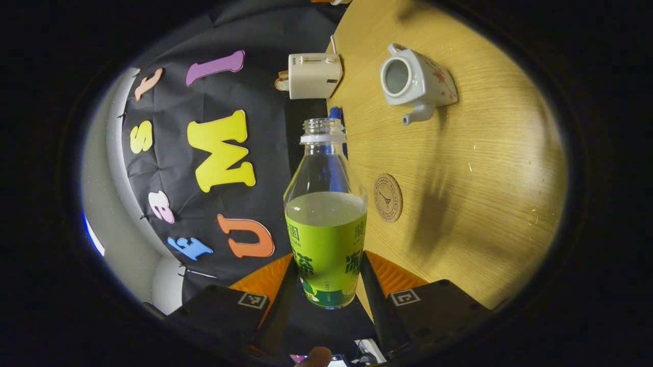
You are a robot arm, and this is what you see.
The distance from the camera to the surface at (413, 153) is 197 mm.
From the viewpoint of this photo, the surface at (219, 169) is 559 mm away.
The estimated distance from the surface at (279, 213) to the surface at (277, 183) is 151 mm.
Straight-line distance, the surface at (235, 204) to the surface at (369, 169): 579 mm.
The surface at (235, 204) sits 627 mm from the camera.
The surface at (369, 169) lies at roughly 334 mm from the camera.
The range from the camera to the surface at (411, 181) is 211 mm.
